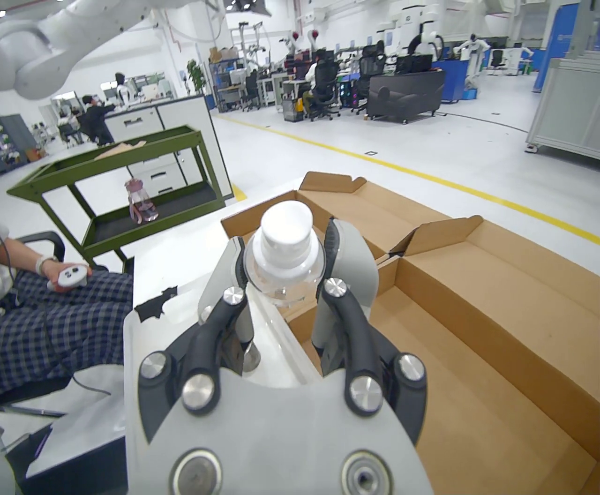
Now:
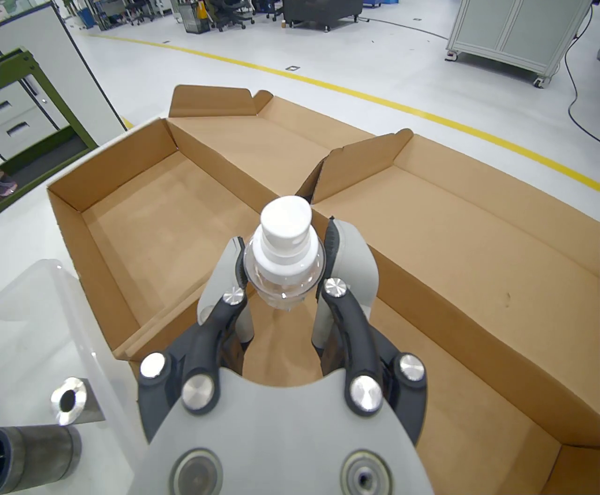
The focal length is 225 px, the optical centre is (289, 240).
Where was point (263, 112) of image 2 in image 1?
[358, 191]
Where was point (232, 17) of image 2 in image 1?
[322, 111]
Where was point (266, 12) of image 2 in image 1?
[351, 107]
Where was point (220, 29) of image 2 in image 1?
[311, 119]
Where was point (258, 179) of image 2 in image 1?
[367, 236]
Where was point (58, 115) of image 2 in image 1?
[194, 172]
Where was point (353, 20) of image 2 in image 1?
[431, 115]
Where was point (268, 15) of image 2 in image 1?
[352, 109]
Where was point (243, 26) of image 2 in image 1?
[331, 118]
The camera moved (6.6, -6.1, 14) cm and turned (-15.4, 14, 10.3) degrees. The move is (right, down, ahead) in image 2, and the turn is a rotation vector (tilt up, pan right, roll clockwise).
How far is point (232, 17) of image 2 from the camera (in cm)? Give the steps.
Match in image 1: (322, 111)
Lens distortion: too large to triangulate
Depth by eye ≈ 310.1 cm
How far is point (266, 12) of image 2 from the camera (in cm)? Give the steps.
Match in image 1: (351, 107)
Lens distortion: too large to triangulate
Depth by eye ≈ 338.5 cm
